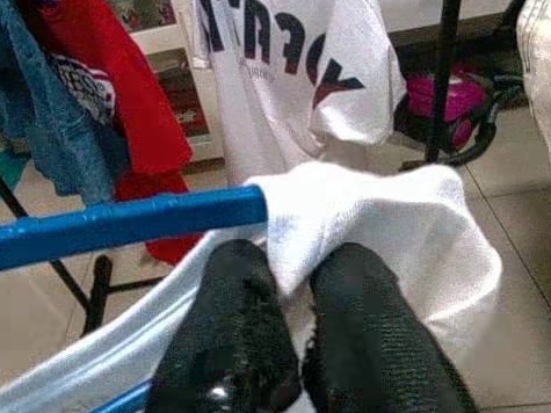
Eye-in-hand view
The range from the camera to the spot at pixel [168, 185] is 0.765m.
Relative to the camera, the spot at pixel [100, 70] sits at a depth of 0.653m.
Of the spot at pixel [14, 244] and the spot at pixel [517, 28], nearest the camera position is the spot at pixel [14, 244].
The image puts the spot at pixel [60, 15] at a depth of 0.624m.
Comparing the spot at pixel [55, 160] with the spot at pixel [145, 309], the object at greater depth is the spot at pixel [55, 160].
